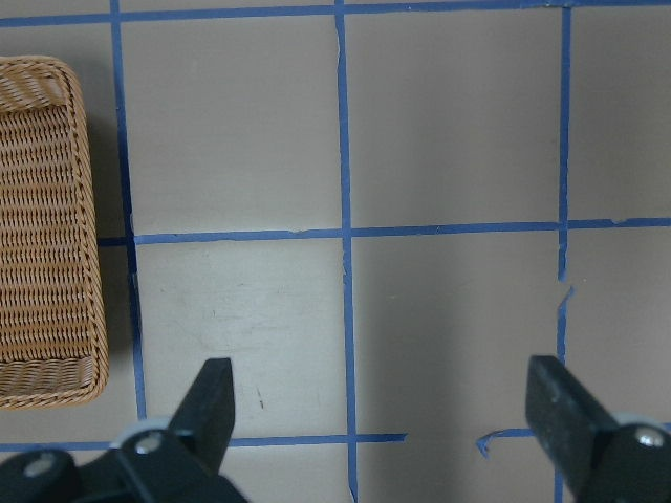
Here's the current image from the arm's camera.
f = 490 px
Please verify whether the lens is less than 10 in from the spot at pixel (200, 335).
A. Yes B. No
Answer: B.
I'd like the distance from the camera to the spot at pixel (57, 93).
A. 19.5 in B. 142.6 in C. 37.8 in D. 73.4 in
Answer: A.
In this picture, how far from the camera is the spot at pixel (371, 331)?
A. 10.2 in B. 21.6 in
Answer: B.
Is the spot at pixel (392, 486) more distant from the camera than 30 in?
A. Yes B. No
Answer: B.
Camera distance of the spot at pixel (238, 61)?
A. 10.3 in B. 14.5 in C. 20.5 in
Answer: C.
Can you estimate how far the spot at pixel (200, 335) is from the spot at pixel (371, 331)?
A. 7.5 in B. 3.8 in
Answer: A.
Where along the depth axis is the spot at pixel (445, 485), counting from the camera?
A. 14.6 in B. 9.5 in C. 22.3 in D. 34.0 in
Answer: C.
